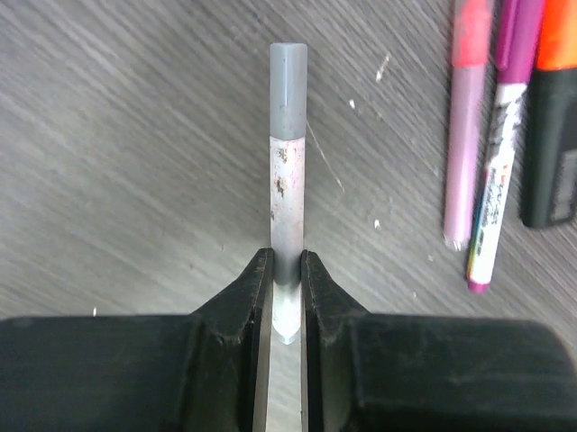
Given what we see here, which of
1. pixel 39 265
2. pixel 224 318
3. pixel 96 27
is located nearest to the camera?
pixel 224 318

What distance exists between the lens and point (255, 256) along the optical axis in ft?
0.434

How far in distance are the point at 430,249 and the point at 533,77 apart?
0.084 m

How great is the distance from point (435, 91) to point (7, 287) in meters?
0.202

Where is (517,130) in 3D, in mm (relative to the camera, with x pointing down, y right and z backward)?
(-36, 95, -146)

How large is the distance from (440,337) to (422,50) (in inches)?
5.25

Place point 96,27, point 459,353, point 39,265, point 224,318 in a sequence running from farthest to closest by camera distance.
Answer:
point 39,265, point 96,27, point 224,318, point 459,353

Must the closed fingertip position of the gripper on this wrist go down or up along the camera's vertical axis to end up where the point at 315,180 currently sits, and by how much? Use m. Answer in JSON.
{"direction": "up", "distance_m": 0.033}

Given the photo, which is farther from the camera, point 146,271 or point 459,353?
point 146,271

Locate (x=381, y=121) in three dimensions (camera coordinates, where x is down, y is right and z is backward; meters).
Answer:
(-0.039, 0.038, -0.145)

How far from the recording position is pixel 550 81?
135 millimetres

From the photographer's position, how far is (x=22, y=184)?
0.453ft

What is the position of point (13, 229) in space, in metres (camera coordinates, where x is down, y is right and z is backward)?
(0.005, -0.114, -0.145)

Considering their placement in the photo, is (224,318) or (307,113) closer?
(224,318)

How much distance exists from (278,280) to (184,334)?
11.2 cm

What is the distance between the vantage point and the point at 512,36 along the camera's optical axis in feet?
0.427

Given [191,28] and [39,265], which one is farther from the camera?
[39,265]

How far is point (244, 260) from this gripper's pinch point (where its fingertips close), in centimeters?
2.3

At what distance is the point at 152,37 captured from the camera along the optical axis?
0.405 feet

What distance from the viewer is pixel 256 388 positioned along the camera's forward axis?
7.4cm

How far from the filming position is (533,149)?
0.151 meters

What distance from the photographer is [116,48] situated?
0.124 meters

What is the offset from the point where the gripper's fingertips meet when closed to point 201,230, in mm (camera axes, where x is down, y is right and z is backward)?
(-11, -36, -5)

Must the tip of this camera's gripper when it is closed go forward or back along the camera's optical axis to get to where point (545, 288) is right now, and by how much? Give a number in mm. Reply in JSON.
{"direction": "forward", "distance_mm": 44}

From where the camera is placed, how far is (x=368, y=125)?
0.477ft

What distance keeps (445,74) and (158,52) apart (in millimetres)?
111

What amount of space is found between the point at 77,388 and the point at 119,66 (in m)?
0.125
